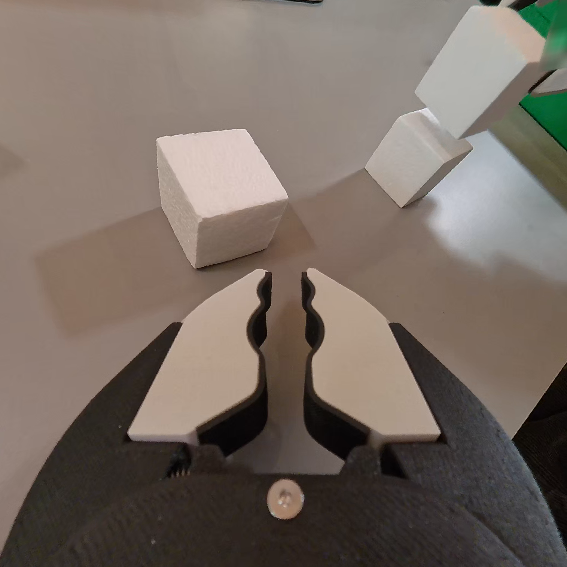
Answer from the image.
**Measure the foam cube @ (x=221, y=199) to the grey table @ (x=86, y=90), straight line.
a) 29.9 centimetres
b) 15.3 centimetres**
b

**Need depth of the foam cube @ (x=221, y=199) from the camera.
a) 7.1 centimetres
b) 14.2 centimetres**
b

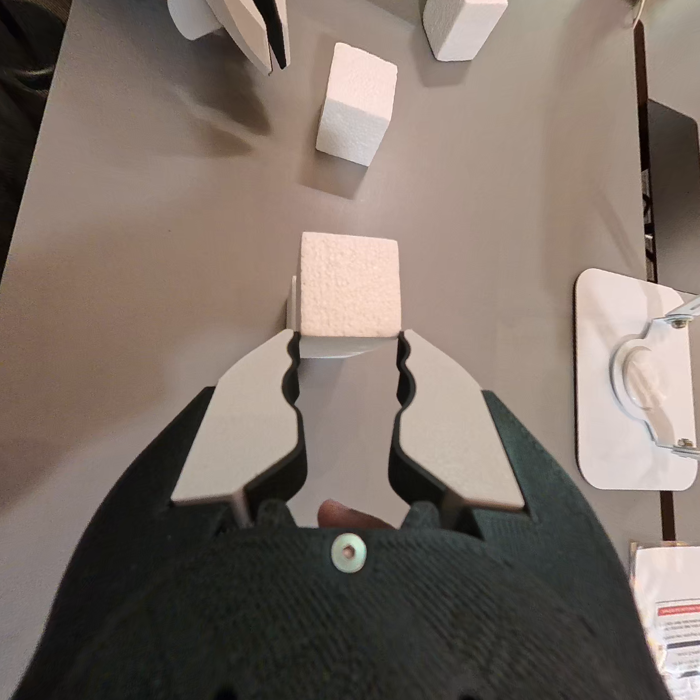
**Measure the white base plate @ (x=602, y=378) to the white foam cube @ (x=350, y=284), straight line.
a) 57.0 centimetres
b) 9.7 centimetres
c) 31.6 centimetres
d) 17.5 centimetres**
c

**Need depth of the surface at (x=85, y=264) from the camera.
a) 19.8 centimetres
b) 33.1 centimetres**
a

